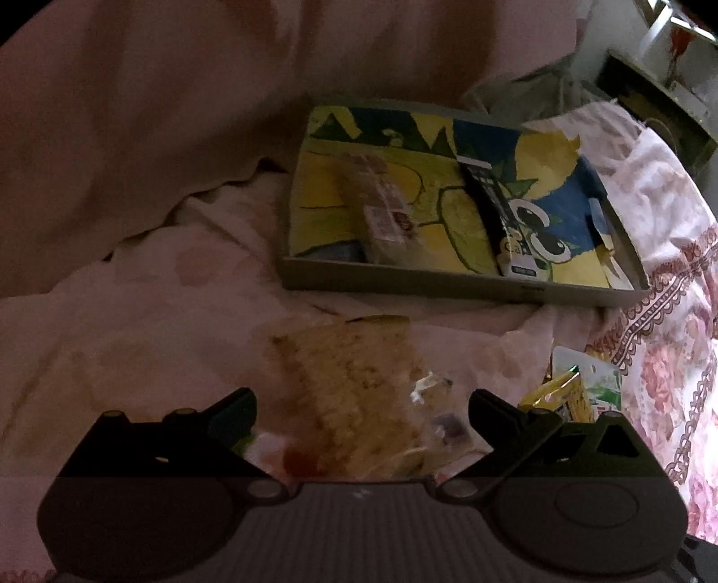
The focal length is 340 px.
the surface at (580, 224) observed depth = 0.320 metres.
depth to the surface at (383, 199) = 0.243 metres.
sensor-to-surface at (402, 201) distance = 0.249 metres.
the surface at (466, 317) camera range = 0.235 metres.
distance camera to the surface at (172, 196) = 0.239 metres.
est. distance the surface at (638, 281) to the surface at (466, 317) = 0.219 metres.
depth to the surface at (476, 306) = 0.244 metres.
